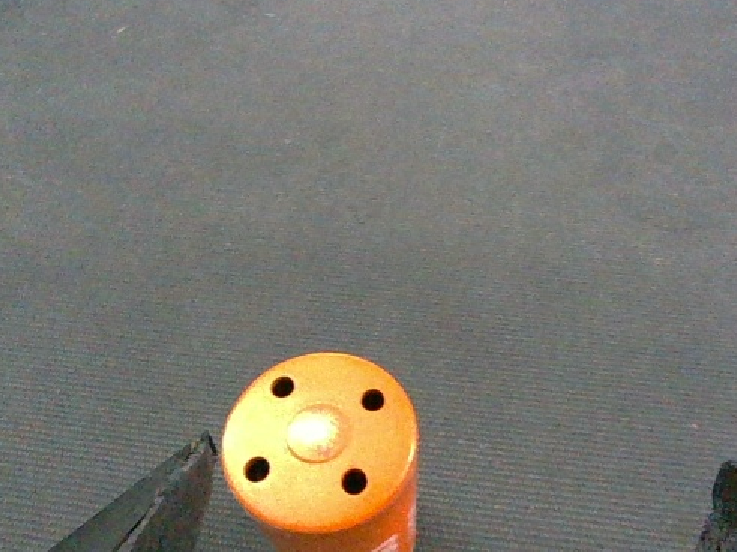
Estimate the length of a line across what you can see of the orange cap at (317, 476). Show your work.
Real size ≈ 4.3 cm
Edge pixels: (225, 476), (416, 476)
Apparent size = 416 - 225 = 191 px
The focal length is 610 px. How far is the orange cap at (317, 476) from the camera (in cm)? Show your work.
Depth = focal length × real size / apparent size = 610 × 4.3 / 191 = 13.7 cm
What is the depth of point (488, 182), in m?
0.32
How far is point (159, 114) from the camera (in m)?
0.36
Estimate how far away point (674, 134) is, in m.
0.34
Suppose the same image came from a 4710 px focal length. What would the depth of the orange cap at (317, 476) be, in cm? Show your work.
Depth = focal length × real size / apparent size = 4710 × 4.3 / 191 = 106.0 cm
